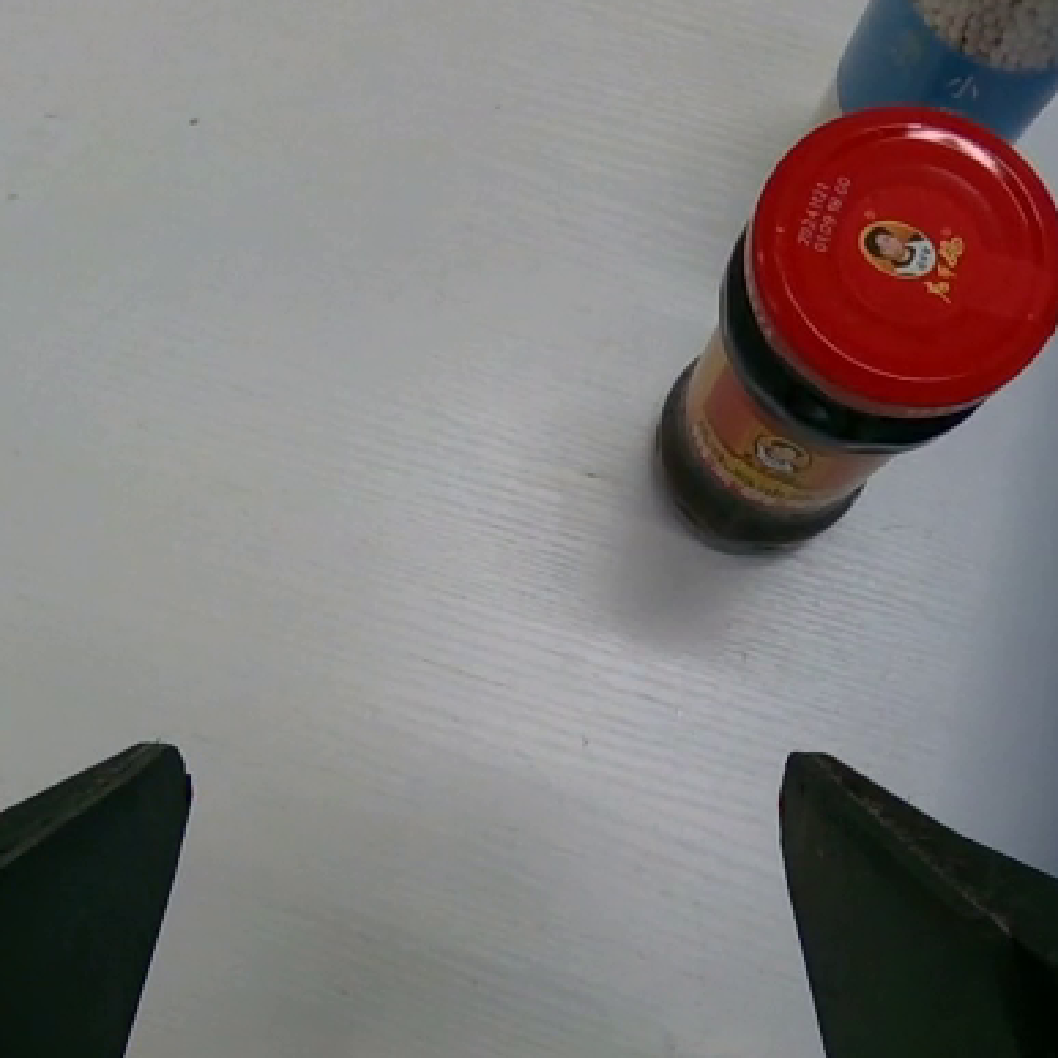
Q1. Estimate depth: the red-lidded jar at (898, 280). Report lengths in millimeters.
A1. 216 mm.

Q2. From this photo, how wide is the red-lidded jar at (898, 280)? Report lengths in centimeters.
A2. 6.2 cm.

